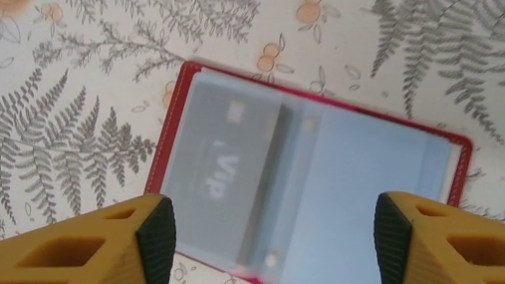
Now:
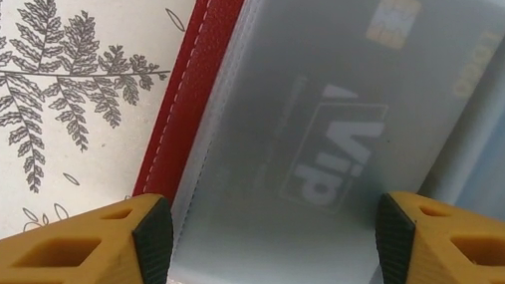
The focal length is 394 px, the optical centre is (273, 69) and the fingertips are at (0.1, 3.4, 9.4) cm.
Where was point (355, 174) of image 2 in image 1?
[230, 181]
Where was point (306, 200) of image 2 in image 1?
[211, 195]
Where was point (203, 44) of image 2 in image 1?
[168, 130]
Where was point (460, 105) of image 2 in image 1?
[268, 144]
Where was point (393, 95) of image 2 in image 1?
[241, 142]
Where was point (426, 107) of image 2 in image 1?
[255, 146]
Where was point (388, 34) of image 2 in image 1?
[235, 117]
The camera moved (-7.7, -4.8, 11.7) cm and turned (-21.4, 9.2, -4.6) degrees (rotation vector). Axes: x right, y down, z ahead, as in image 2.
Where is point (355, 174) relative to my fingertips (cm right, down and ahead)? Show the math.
Same point in image 1: (230, 181)
Lens distortion: small
Corrected for the turn = (230, 181) rotated by (21.4, -9.2, 4.6) degrees = (163, 25)
Shift in x = 163 − 355 = -192 px
Pixels from centre = 163 − 273 = -110 px
Depth = (focal length × move right − pixels from centre × move ahead) / shift = (394 × (-7.7) − (-110) × 11.7) / (-192) = (-3033.8 − (-1287)) / (-192) = -1746.8 / (-192) = 9.1 cm
Right of the camera = (x − centre x) × depth / focal length = (355 − 273) × 9.1 / 394 = 1.9 cm
Down from the camera = (y − centre y) × depth / focal length = (174 − 69) × 9.1 / 394 = 2.4 cm
Offset = (right, down, depth) − fingertips = (1.9, 2.4, 9.1) − (0.1, 3.4, 9.4) = (1.8, -1.0, -0.3) cm
Between the fingers? maybe
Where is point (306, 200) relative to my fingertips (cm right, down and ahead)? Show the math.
Same point in image 1: (211, 195)
Lens distortion: small
Corrected for the turn = (211, 195) rotated by (21.4, -9.2, 4.6) degrees = (144, 38)
Shift in x = 144 − 306 = -162 px
Pixels from centre = 144 − 273 = -129 px
Depth = (focal length × move right − pixels from centre × move ahead) / shift = (394 × (-7.7) − (-129) × 11.7) / (-162) = (-3033.8 − (-1509.3)) / (-162) = -1524.5 / (-162) = 9.4 cm
Right of the camera = (x − centre x) × depth / focal length = (306 − 273) × 9.4 / 394 = 0.8 cm
Down from the camera = (y − centre y) × depth / focal length = (200 − 69) × 9.4 / 394 = 3.1 cm
Offset = (right, down, depth) − fingertips = (0.8, 3.1, 9.4) − (0.1, 3.4, 9.4) = (0.7, -0.3, 0.0) cm
Between the fingers? yes
